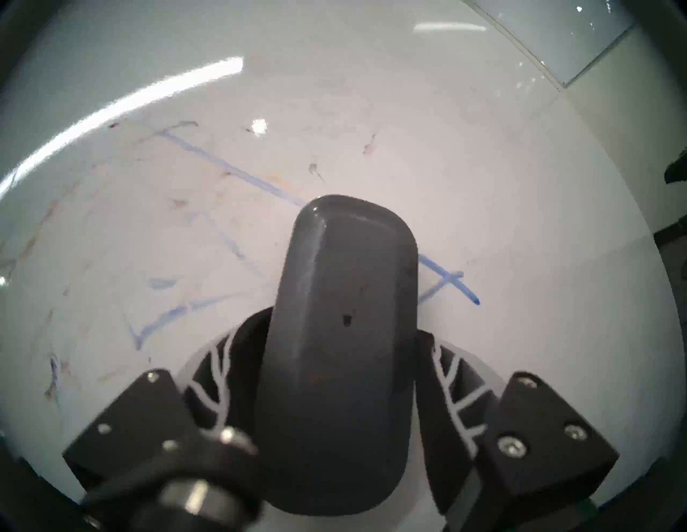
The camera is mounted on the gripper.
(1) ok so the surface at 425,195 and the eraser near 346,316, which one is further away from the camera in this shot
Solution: The surface at 425,195
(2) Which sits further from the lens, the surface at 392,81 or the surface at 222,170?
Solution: The surface at 392,81
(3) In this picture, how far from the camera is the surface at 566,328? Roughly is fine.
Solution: 7 inches
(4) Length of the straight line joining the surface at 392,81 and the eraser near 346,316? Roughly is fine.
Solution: 8 inches
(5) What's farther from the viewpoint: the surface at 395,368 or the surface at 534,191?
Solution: The surface at 534,191
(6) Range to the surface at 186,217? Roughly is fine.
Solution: 4 inches
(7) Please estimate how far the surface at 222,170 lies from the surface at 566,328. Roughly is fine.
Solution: 10 inches
